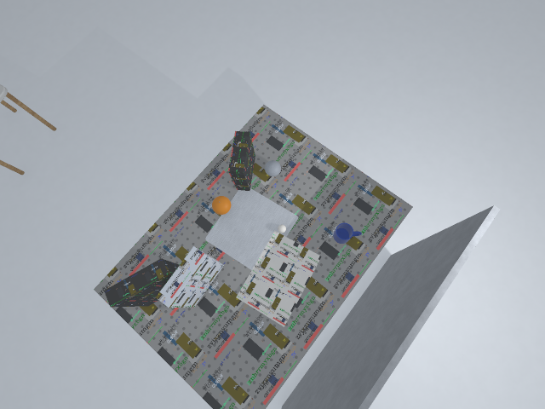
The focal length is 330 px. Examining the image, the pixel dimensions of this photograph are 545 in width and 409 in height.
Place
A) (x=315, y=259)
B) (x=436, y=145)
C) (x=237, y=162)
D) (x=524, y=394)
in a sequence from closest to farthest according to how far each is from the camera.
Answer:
(x=237, y=162) → (x=315, y=259) → (x=524, y=394) → (x=436, y=145)

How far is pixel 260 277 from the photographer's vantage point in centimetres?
125.8

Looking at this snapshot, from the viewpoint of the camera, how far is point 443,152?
2.179m

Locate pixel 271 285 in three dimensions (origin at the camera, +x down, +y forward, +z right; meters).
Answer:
(0.307, 1.247, -0.005)

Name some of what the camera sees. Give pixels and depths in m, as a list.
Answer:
- box (242, 161): 1.182 m
- mug (344, 233): 1.286 m

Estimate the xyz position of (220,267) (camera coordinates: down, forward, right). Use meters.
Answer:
(0.245, 1.258, -0.199)

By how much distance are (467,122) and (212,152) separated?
1760mm

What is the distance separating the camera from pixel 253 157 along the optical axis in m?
1.355

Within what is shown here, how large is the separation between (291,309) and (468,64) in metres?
2.262

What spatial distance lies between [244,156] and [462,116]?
1816 millimetres

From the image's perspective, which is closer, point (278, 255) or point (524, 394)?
point (278, 255)

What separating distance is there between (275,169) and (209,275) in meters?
0.485

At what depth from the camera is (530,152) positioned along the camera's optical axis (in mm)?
2146

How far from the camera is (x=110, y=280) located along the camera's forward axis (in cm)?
128.5

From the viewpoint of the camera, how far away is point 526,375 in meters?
1.778

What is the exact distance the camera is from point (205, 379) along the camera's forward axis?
1165mm

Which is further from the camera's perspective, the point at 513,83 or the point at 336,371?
the point at 513,83

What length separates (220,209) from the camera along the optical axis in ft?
4.199
